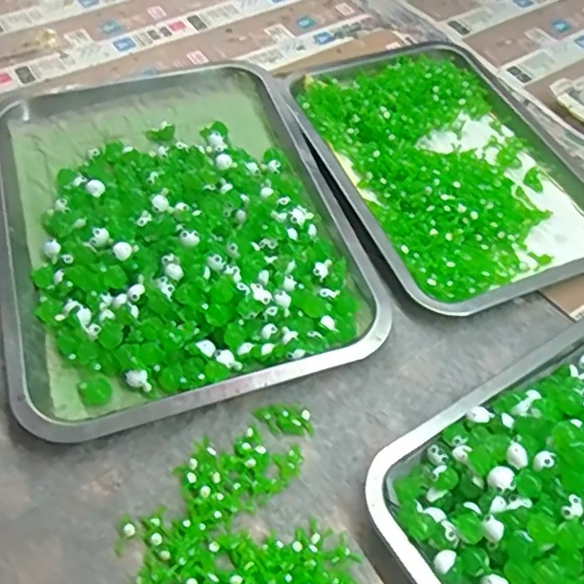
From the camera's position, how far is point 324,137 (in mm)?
570

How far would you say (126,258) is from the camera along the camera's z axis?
1.522ft

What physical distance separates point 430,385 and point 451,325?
0.055m

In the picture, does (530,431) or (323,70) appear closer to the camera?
(530,431)

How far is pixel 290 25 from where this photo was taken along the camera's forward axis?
69.0 cm

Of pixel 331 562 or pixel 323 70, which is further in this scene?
pixel 323 70

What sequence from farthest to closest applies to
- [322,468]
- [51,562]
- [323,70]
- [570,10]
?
[570,10] > [323,70] > [322,468] > [51,562]

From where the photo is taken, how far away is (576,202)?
1.768 ft

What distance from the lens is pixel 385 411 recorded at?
16.68 inches

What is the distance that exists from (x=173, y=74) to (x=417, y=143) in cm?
24.1

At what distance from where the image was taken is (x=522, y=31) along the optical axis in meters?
0.687

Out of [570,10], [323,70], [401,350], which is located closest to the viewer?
[401,350]

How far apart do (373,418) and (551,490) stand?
0.390ft

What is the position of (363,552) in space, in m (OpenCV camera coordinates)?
(0.043, 0.156, 0.372)

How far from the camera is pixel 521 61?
0.652 m

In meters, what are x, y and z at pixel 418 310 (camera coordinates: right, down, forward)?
(0.095, 0.014, 0.465)

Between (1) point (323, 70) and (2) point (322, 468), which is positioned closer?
(2) point (322, 468)

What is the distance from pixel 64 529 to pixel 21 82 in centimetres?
44.2

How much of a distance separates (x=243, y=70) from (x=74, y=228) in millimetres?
242

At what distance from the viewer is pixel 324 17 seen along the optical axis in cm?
70.1

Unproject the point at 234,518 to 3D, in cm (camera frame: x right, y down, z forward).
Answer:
(-3.5, 13.7, 37.7)

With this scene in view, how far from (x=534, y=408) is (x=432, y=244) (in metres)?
0.154

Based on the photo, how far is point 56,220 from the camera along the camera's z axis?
49.5 centimetres
